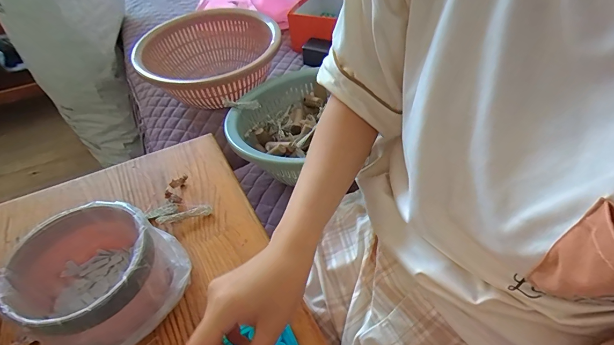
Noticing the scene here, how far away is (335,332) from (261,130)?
0.338m

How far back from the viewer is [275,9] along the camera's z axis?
94.8 cm

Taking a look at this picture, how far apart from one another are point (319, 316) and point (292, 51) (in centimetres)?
67.1

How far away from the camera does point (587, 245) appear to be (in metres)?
0.166

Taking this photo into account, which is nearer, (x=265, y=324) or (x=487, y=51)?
(x=487, y=51)

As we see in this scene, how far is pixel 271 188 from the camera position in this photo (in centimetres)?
57.2

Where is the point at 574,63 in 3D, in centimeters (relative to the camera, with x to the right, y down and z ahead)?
(13.5, -5.5, 16.8)

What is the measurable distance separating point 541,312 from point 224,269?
0.295 meters

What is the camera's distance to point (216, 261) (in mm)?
381

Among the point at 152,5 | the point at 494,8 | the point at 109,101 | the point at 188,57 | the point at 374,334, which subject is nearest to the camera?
the point at 494,8

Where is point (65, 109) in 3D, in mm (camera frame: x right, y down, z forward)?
(-754, -197, 1081)

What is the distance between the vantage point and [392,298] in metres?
0.325

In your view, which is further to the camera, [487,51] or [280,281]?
[280,281]

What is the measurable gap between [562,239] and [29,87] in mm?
1716

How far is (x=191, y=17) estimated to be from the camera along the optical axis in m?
0.778

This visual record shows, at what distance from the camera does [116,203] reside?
0.332 m

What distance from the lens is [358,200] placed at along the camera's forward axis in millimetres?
459

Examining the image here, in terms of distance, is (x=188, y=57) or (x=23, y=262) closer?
(x=23, y=262)

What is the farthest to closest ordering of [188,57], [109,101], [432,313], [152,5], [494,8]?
1. [152,5]
2. [109,101]
3. [188,57]
4. [432,313]
5. [494,8]

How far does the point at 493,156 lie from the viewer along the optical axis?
21.0 cm

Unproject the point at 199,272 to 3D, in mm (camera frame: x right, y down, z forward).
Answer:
(-117, 109, 372)

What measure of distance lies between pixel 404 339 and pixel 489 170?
0.618ft

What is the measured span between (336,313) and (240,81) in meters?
0.440
